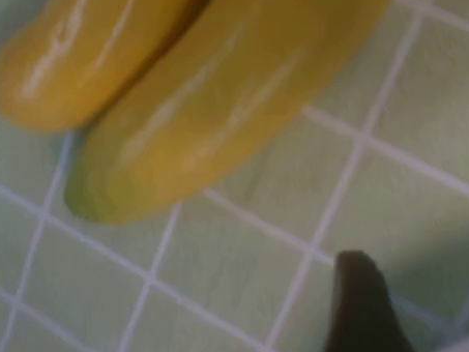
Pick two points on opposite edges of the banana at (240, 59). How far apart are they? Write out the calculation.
Physical span ≈ 4.1 cm
Edge pixels: (196, 22), (300, 109)
Apparent span = √((300 − 196)² + (109 − 22)²) = 136 px
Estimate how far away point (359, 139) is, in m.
0.216
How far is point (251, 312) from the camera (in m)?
0.240
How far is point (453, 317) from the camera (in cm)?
21.2
